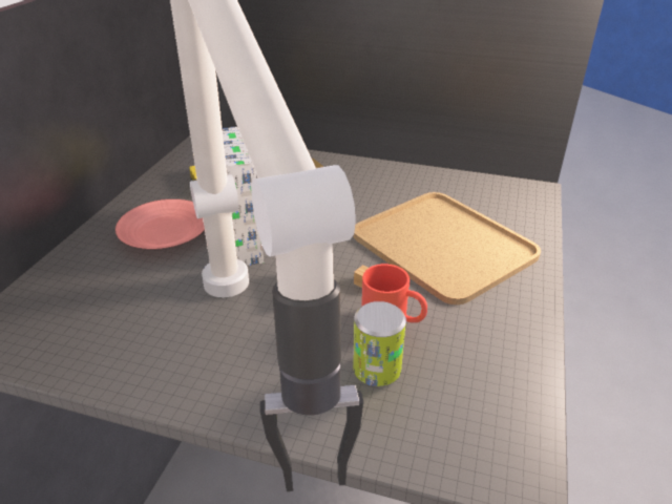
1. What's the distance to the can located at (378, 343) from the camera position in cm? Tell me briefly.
Close to 82 cm.
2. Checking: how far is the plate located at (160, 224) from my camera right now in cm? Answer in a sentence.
The camera is 123 cm from the plate located at (160, 224).
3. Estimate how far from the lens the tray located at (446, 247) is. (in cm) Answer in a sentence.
It's roughly 116 cm from the lens.
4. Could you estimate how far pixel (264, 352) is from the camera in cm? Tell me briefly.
Maybe 93 cm.
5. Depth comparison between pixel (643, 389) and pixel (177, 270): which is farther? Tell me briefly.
Pixel (643, 389), by depth.
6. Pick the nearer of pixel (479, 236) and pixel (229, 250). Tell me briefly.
Looks like pixel (229, 250).
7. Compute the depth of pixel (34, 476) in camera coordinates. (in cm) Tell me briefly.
Maybe 122 cm.
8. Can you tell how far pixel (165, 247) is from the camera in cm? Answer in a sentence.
I'd say 113 cm.
